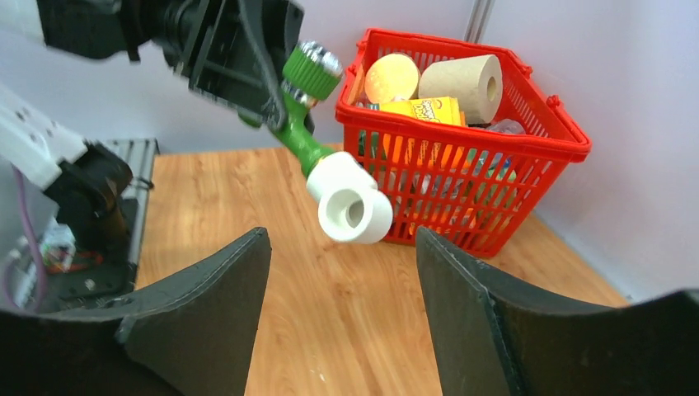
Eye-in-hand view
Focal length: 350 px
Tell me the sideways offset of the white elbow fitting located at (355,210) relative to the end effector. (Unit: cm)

right 1.1

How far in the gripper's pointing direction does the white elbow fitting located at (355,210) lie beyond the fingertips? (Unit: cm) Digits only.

4.3

